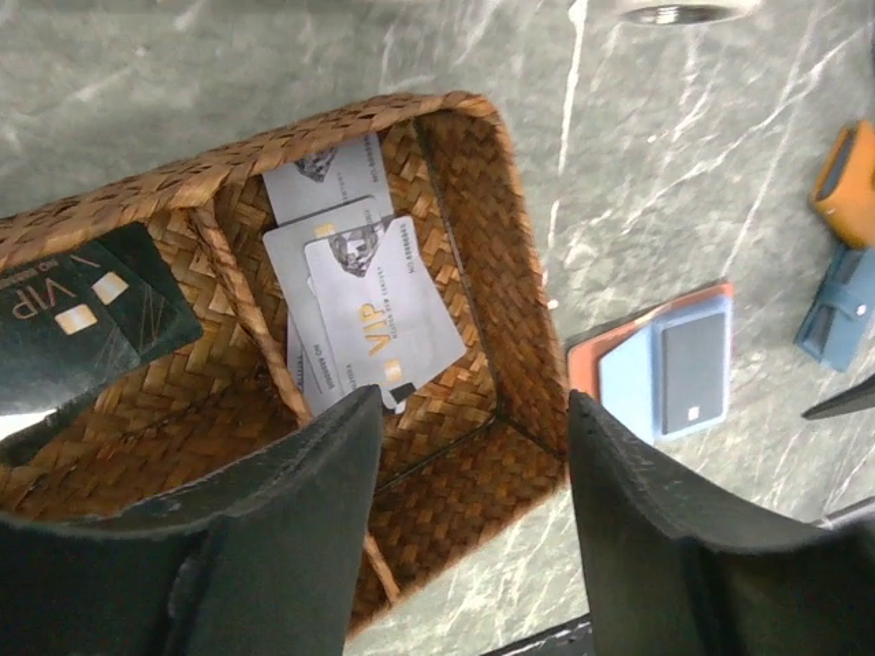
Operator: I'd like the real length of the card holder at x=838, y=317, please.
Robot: I'd say 107 mm.
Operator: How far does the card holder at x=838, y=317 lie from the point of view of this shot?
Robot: The camera is 511 mm from the card holder at x=838, y=317.
